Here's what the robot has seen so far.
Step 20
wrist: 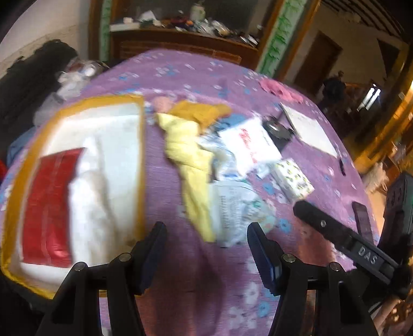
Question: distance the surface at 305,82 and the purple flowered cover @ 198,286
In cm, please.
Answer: roughly 480.4 cm

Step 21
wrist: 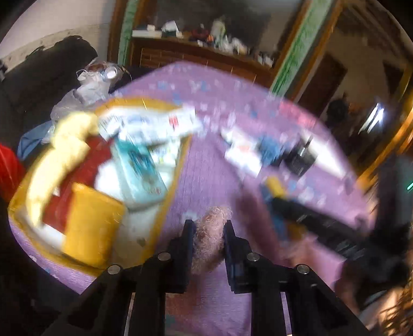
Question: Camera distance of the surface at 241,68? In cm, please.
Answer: roughly 111.3 cm

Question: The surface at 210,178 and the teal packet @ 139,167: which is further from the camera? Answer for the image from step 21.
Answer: the surface at 210,178

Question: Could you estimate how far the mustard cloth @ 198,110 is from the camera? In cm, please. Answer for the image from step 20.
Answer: roughly 25.6 cm

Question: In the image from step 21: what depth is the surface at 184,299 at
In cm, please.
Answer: roughly 12.7 cm

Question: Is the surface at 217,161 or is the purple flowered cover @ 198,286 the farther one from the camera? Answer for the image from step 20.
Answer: the surface at 217,161

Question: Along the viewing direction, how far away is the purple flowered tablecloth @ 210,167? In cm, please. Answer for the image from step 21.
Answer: roughly 27.3 cm

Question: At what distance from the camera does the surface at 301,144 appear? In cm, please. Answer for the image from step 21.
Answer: roughly 33.0 cm

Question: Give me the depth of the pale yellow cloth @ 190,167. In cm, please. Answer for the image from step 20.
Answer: roughly 20.3 cm

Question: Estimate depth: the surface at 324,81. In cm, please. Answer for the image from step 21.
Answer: roughly 305.8 cm

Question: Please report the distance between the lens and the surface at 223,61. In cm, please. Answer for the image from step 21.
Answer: roughly 109.2 cm

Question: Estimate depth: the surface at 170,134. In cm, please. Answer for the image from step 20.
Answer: roughly 21.3 cm

